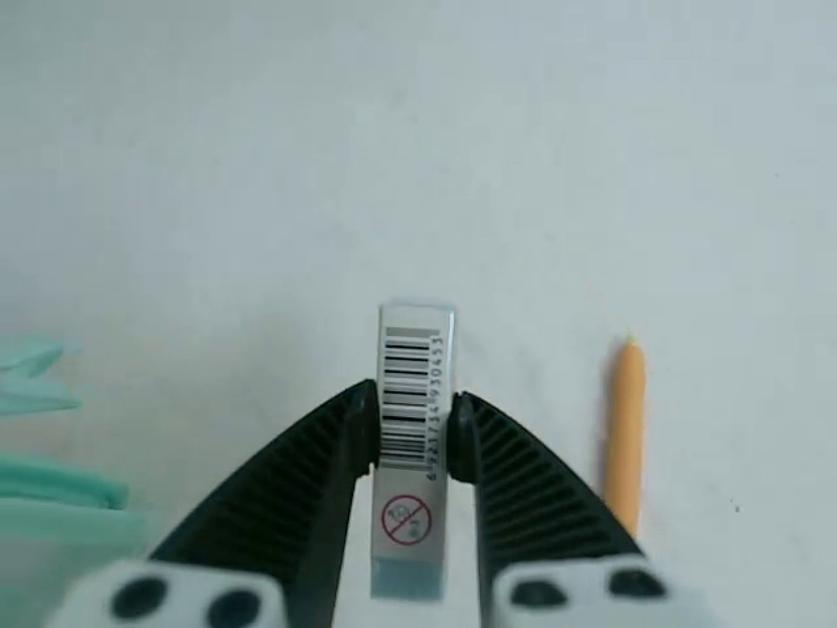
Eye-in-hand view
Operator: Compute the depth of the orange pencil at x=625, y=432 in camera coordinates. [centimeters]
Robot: 22 centimeters.
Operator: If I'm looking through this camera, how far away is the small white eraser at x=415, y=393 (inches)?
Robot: 5 inches.
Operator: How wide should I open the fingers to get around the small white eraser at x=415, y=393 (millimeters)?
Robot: 15 millimeters.
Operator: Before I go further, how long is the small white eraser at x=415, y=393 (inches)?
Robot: 3 inches.
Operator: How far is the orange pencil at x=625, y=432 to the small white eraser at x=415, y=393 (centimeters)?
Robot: 12 centimeters.
